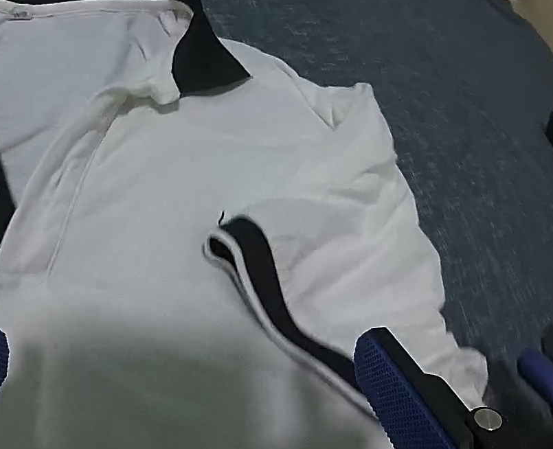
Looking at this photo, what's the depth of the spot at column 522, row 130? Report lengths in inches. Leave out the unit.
18.1

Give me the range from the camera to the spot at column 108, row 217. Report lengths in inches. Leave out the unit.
6.8

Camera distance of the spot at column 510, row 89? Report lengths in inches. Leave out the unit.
20.0

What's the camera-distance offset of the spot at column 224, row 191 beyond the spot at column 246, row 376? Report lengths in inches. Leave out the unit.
1.5

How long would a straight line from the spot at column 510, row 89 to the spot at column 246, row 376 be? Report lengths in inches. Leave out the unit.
21.3

